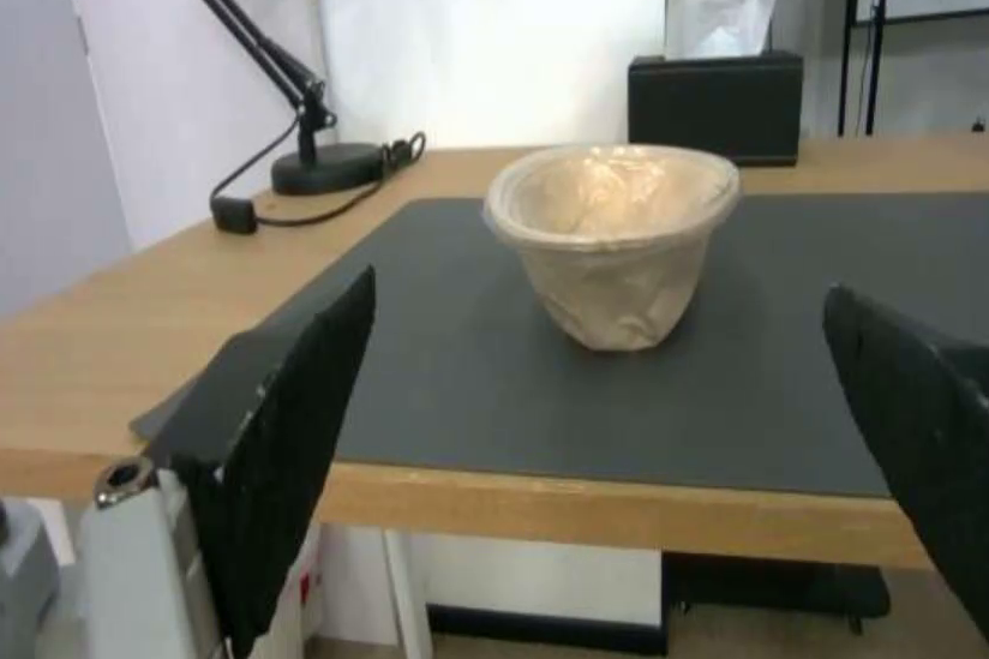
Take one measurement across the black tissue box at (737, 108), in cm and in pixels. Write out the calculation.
Real size ≈ 19.4 cm
Edge pixels: (628, 108), (799, 108)
Size in pixels = 799 − 628 = 171 px
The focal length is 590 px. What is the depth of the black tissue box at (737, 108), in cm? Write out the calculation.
Depth = focal length × real size / size in pixels = 590 × 19.4 / 171 = 66.9 cm
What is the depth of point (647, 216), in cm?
40.7
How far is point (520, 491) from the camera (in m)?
0.267
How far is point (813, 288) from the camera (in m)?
0.397
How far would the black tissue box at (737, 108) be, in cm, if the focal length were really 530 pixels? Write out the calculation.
Depth = focal length × real size / size in pixels = 530 × 19.4 / 171 = 60.1 cm
